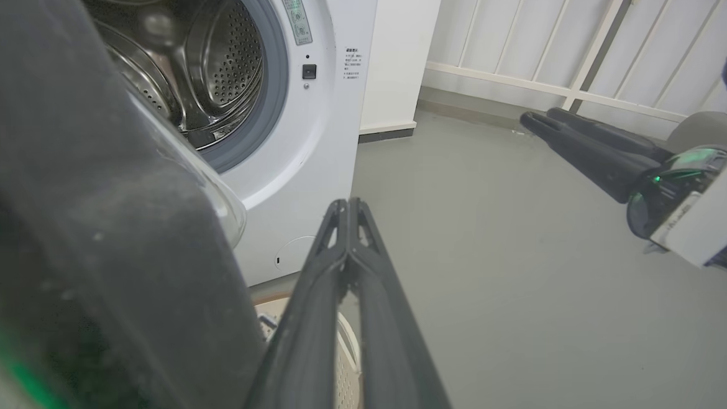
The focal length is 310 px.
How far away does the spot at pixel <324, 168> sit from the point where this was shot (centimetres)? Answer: roughly 56.9 centimeters
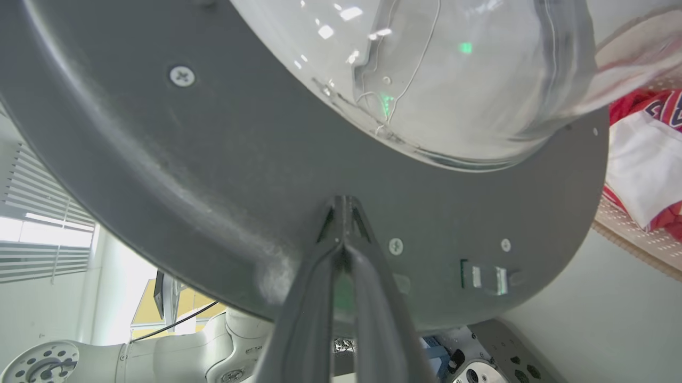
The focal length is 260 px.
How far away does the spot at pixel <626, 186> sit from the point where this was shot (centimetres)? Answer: roughly 35.2 centimeters
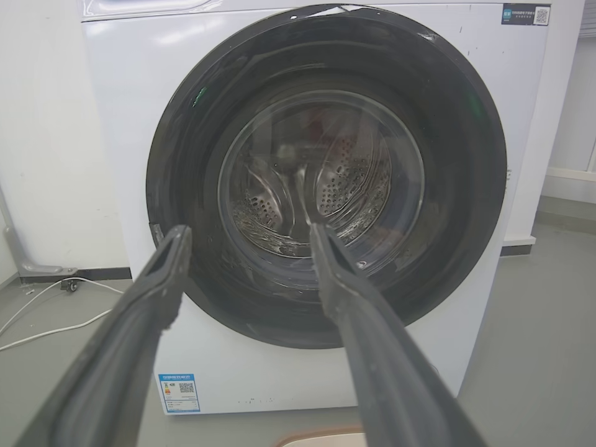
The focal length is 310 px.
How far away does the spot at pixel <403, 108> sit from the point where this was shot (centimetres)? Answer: roughly 41.0 centimeters
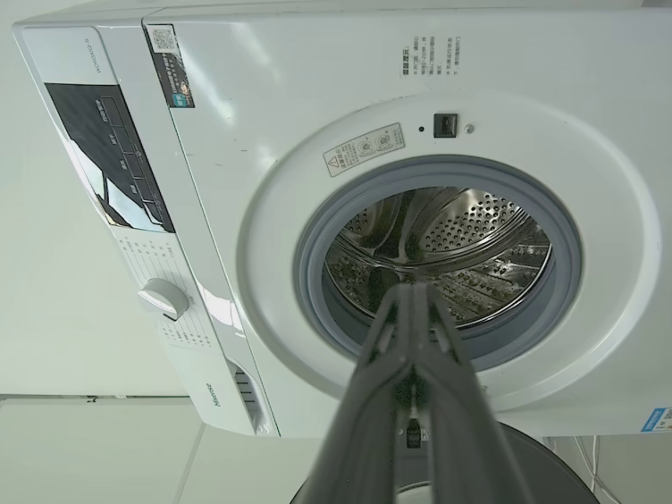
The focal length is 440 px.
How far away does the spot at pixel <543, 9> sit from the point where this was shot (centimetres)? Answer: roughly 32.2 centimeters
